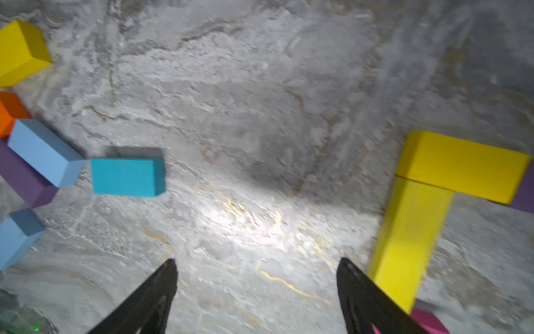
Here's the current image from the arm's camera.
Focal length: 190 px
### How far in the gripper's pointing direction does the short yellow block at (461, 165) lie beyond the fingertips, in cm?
4.4 centimeters

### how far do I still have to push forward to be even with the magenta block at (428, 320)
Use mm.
15 millimeters

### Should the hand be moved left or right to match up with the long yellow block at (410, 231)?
Right

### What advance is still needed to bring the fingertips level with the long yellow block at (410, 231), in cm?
3.4 centimeters

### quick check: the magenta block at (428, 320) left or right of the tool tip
Right

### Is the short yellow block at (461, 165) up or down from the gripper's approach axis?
Up

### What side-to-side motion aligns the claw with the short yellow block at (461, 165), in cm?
12.9 centimeters to the right

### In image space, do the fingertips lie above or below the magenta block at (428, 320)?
Above

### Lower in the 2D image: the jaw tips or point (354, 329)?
Point (354, 329)

